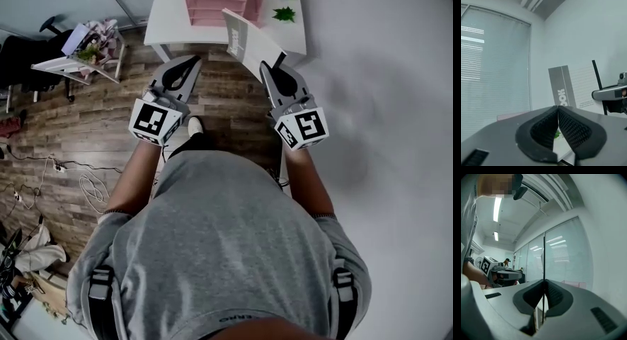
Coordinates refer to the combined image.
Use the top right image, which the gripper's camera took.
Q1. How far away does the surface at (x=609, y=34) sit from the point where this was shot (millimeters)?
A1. around 388 mm

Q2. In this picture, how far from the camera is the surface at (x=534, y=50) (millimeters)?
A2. around 1005 mm

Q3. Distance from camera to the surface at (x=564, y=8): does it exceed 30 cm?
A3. yes

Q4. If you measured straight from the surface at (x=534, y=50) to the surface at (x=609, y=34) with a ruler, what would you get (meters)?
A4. around 0.912 m

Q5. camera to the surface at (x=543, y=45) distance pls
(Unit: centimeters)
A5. around 107.9 cm

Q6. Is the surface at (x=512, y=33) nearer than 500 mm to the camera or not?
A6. no

